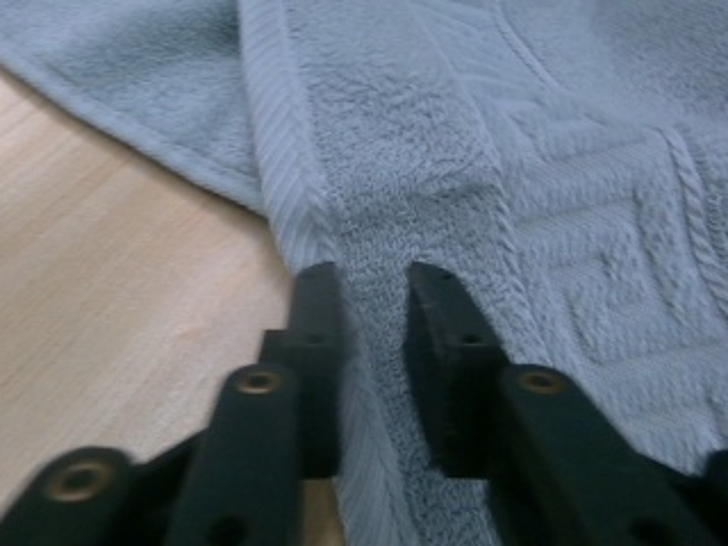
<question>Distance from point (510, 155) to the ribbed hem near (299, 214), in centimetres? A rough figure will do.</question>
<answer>Approximately 6cm.</answer>
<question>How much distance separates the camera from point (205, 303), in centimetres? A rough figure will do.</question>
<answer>Point (205, 303) sits about 11cm away.</answer>
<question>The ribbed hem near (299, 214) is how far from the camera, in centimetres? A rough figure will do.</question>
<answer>Approximately 10cm.</answer>
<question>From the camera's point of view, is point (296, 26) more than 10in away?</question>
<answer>No</answer>
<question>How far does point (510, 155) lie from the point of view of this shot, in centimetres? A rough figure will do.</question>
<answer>I'd estimate 12cm.</answer>
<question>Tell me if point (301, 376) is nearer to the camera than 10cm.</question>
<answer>Yes</answer>
